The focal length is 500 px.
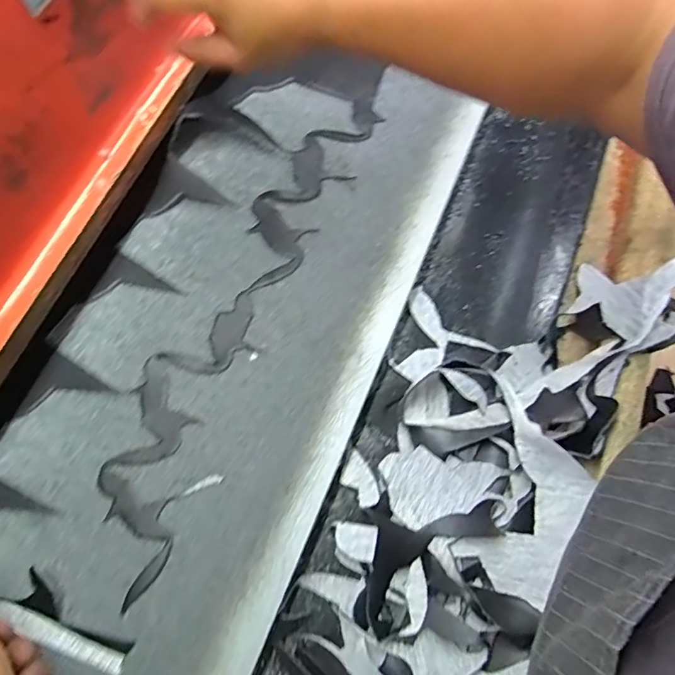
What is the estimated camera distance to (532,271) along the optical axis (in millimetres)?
528

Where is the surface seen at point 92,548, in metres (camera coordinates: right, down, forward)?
(-0.199, 0.171, 0.406)

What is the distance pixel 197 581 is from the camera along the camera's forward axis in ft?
1.321

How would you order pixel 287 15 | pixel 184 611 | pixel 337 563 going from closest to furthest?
pixel 287 15, pixel 184 611, pixel 337 563

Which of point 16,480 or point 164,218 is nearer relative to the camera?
point 16,480

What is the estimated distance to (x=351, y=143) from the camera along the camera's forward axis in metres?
0.552

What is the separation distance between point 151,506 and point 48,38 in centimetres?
36.5

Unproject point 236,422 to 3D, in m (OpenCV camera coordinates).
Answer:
(-0.090, 0.076, 0.446)

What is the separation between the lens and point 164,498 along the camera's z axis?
16.60 inches

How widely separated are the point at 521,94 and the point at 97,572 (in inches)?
18.69

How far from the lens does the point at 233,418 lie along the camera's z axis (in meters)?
0.448

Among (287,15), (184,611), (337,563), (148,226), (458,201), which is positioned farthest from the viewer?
(458,201)

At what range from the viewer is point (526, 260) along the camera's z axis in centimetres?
53.5

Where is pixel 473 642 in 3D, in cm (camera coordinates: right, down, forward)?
(10.3, 23.2, 38.1)

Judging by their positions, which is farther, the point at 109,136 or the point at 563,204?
the point at 563,204

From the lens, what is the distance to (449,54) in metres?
0.333

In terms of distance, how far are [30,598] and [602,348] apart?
520 millimetres

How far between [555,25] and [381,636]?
0.445 metres

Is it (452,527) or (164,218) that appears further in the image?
(164,218)

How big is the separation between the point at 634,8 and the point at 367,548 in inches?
16.31

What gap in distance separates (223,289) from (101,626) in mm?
296

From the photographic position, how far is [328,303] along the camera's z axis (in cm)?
48.8

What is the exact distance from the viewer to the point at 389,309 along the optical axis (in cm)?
49.1
